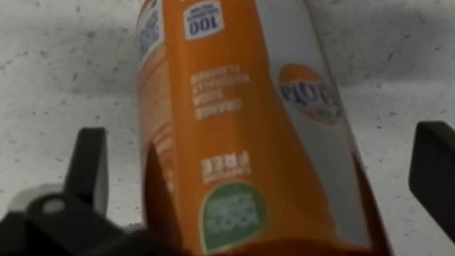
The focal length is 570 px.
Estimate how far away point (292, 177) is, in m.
0.122
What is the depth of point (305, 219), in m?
0.116
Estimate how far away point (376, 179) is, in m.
0.274
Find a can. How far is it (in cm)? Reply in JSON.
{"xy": [248, 120], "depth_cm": 13.1}
